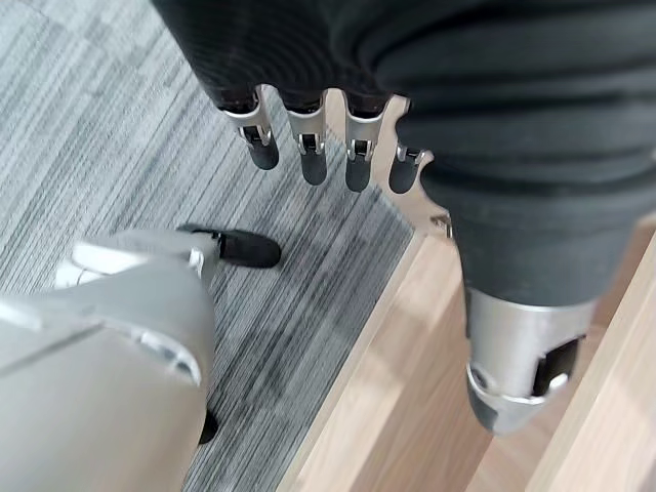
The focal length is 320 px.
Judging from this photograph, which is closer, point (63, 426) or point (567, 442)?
point (63, 426)

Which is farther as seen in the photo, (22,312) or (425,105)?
(22,312)

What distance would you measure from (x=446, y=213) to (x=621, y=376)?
30.2 centimetres

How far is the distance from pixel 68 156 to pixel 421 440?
0.821 metres

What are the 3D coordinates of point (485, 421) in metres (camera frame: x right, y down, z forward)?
(0.041, 0.044, 0.090)

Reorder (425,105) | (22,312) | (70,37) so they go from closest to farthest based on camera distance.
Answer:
(425,105), (22,312), (70,37)

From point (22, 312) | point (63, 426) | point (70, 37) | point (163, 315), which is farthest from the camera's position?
point (70, 37)

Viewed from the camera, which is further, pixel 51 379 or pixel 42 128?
pixel 42 128

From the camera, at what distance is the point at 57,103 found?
1.776ft

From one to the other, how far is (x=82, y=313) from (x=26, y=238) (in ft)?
1.791

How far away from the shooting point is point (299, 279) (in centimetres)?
64.1

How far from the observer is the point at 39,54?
53.0cm

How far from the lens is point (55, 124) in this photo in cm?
54.3

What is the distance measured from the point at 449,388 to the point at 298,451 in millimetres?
325

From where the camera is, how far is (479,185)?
0.056 m

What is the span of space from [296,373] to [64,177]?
1.779 feet

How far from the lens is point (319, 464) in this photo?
1.947ft

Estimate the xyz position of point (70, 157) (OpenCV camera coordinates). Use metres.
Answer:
(-0.456, -0.180, 0.550)

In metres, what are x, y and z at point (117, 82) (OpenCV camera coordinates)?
(-0.380, -0.311, 0.557)

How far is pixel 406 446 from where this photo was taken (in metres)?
0.625

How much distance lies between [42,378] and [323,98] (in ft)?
0.518

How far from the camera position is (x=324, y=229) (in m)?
0.645

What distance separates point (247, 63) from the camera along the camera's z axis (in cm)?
7.8
